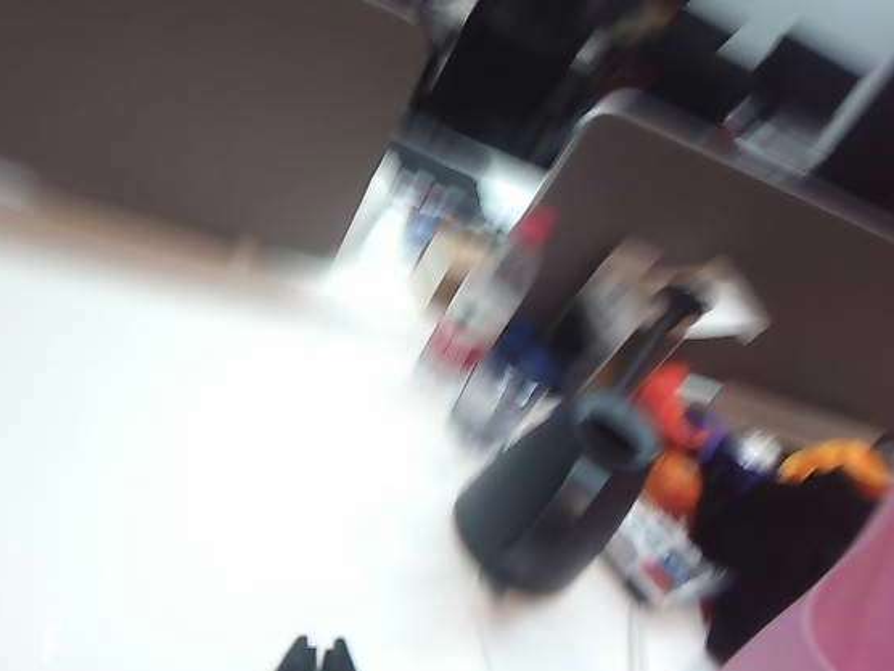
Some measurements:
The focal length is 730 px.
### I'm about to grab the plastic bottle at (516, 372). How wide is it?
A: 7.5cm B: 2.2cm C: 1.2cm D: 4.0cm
A

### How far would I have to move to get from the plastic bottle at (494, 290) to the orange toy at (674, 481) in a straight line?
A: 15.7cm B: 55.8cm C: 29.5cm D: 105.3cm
C

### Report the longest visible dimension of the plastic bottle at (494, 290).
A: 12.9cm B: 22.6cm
B

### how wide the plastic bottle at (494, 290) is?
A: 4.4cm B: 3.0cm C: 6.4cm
C

